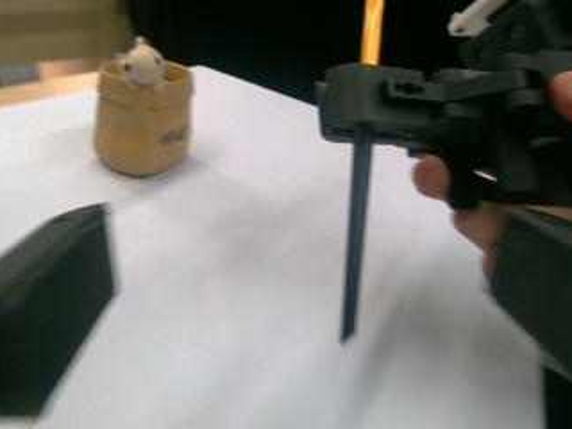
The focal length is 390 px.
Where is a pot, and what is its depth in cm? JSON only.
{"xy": [143, 118], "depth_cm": 29.8}
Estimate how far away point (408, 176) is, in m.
0.408
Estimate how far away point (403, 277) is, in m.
0.275
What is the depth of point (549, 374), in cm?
22.4
